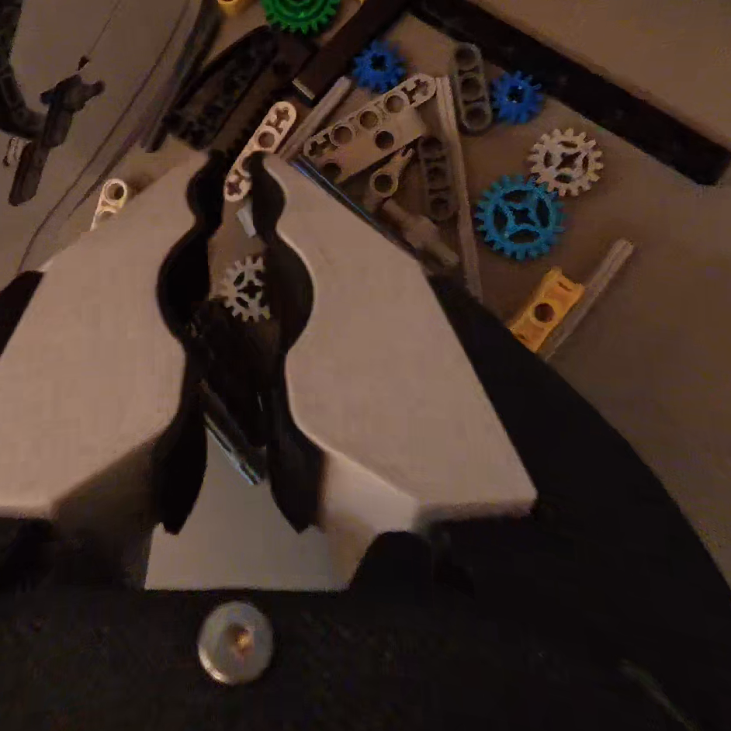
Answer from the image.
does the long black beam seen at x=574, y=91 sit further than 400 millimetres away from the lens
no
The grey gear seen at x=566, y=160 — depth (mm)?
The grey gear seen at x=566, y=160 sits about 164 millimetres away.
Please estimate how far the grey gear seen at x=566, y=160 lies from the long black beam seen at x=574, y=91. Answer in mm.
Close to 17 millimetres.
